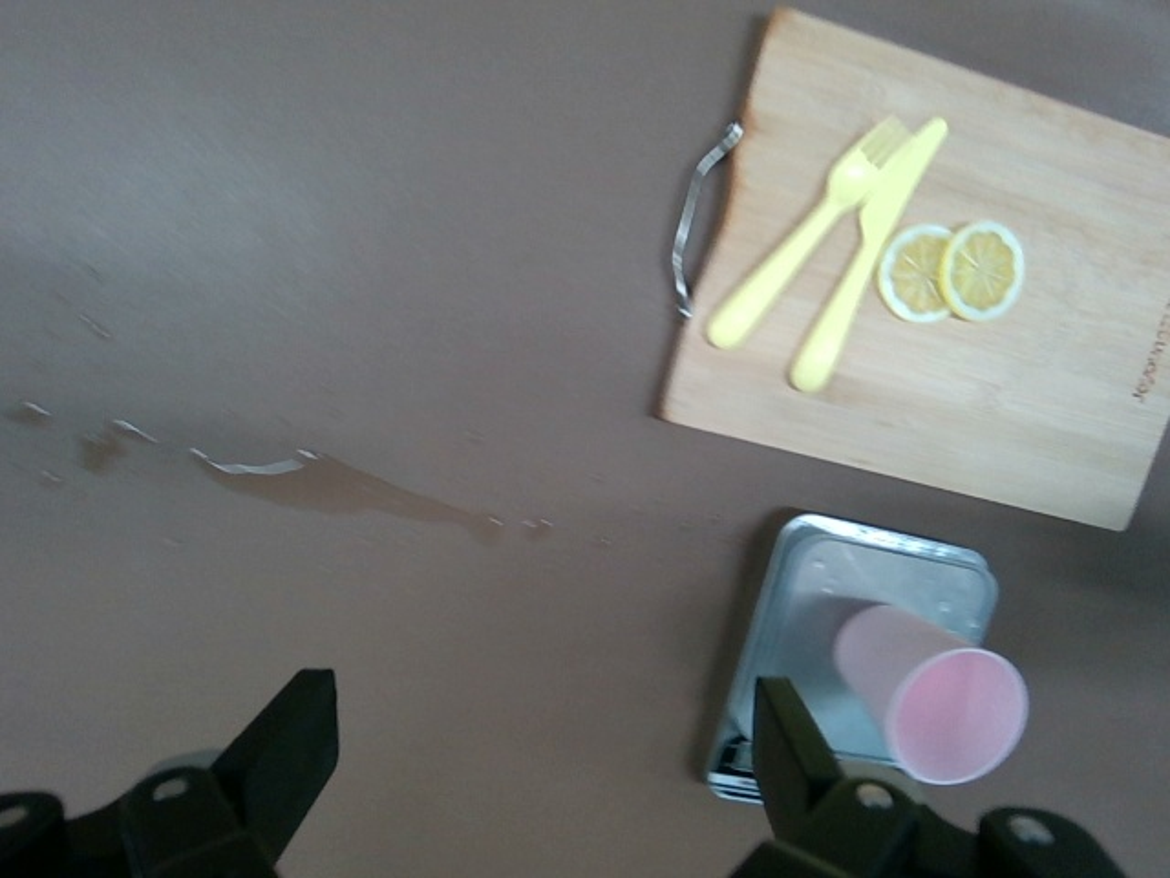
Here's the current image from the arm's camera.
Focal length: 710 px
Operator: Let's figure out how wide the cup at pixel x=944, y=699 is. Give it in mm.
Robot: That'd be about 69 mm.
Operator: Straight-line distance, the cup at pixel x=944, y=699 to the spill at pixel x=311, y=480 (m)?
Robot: That's roughly 0.377 m.
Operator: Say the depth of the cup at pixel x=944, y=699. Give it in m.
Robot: I'd say 0.374 m.
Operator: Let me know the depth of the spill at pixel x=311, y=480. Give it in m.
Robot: It's 0.425 m away.
